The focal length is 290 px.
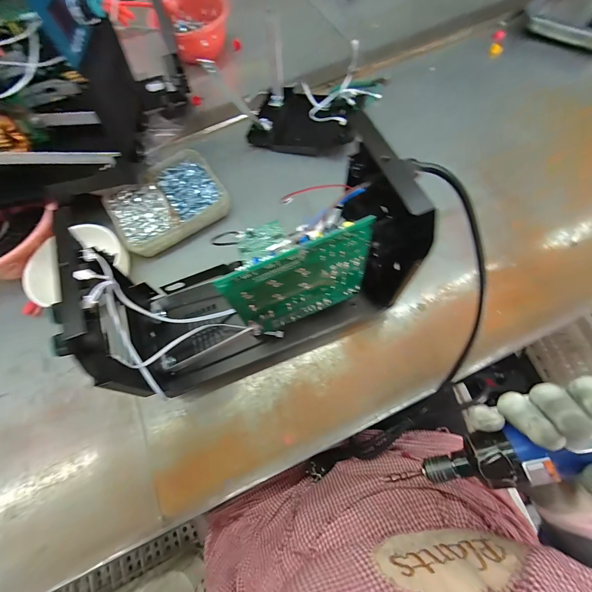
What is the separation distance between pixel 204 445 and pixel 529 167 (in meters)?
0.631

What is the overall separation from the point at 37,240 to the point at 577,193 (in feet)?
2.560

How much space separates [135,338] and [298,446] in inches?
9.43

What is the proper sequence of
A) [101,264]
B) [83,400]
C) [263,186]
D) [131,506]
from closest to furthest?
[101,264]
[131,506]
[83,400]
[263,186]

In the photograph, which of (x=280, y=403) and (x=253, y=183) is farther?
(x=253, y=183)

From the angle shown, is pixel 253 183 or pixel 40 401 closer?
pixel 40 401

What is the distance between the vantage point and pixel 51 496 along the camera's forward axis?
35.5 cm

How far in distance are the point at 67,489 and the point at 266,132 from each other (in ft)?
2.074

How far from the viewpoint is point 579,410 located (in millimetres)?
184

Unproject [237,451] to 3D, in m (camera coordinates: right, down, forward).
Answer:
(-0.075, 0.199, 0.370)

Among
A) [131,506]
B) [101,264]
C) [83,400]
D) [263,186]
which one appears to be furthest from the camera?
[263,186]

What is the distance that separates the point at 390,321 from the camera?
0.412m

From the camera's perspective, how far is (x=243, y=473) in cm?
35.9

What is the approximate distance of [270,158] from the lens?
1.815 feet

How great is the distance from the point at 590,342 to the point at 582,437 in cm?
92.5

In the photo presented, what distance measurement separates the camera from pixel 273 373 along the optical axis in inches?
15.64

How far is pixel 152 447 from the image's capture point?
1.228 feet

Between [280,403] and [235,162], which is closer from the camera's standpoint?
[280,403]

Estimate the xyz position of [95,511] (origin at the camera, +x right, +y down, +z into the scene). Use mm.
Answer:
(-240, 259, 347)

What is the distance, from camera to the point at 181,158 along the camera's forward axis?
499 mm

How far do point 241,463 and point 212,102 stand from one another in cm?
68.5

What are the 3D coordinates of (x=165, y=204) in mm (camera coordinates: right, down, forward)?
(-209, -147, 465)

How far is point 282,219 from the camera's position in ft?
1.701
